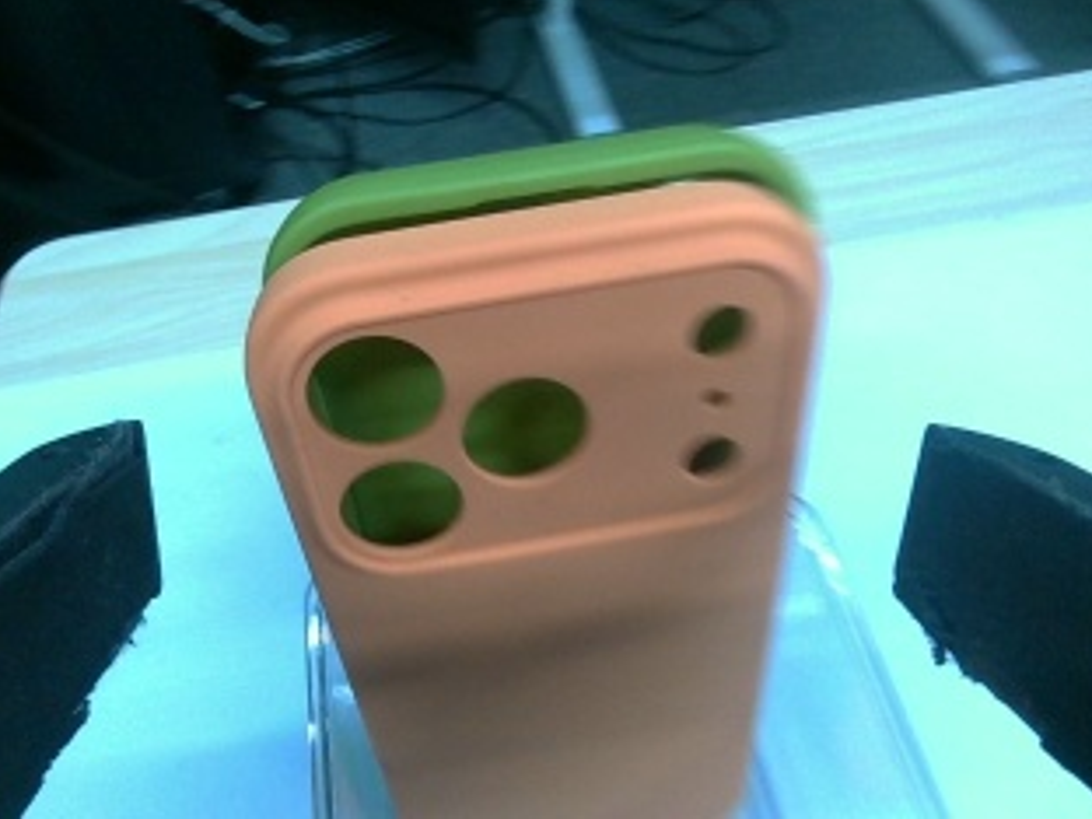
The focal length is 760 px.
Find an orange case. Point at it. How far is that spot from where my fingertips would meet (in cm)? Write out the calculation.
Where the fingertips would meet: at (523, 449), depth ≈ 11.4 cm
Orange case: at (544, 565), depth ≈ 11.2 cm
Ahead = object depth − fingertip depth = 11.2 − 11.4 = -0.2 cm
Right of the fingertips ≈ 0.3 cm
Down from the fingertips ≈ 1.7 cm
Distance = √(ahead² + right² + down²) = √((-0.2)² + 0.3² + 1.7²) = 1.7 cm
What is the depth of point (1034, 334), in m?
0.248
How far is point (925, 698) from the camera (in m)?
0.192
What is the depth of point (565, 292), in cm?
8.8
